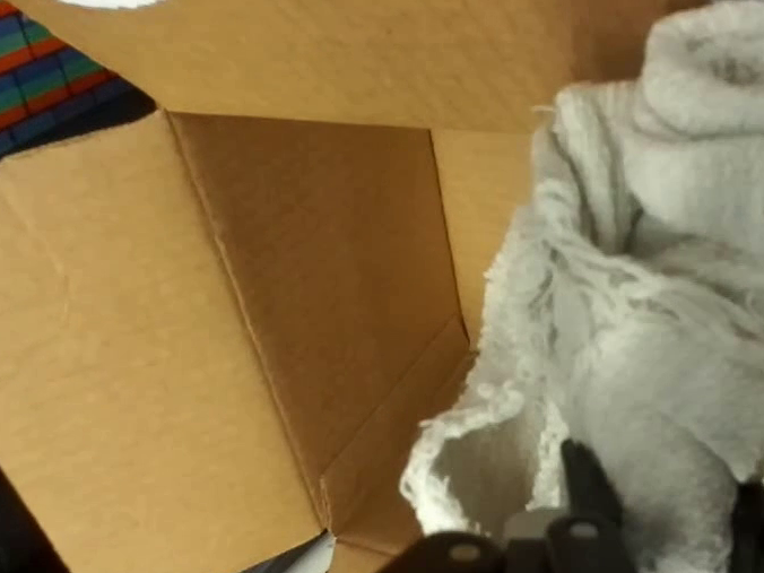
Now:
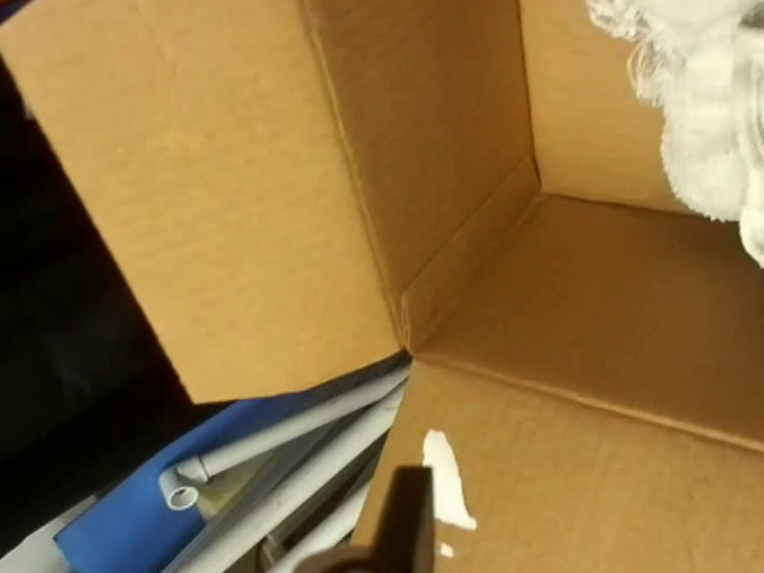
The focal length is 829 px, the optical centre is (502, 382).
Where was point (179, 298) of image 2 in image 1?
[75, 504]
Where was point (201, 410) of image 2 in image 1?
hidden
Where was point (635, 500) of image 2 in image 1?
out of view
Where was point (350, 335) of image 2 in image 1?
[266, 523]
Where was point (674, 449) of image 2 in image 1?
out of view
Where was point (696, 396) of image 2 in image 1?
out of view
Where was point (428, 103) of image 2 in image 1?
[344, 285]
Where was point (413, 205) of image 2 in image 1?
[330, 386]
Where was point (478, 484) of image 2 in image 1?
out of view
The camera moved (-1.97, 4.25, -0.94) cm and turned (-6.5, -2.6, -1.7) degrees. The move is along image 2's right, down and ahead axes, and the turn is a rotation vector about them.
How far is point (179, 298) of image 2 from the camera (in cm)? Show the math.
Match in image 1: (75, 504)
Lens distortion: small
With the camera's turn undone = (75, 504) rotated by (6.5, 2.6, 1.7) degrees = (123, 396)
Shift in y = 396 - 298 = 98 px
Pixels from centre = 396 - 382 = 14 px
Depth = (focal length × move down - pixels from centre × move ahead) / shift = (829 × 4.25 - 14 × (-0.94)) / 98 = (3523.25 - (-13.16)) / 98 = 3536.41 / 98 = 36.1 cm
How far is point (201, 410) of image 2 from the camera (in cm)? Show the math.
Match in image 1: hidden, so can't triangulate
Depth ≈ 76.2 cm
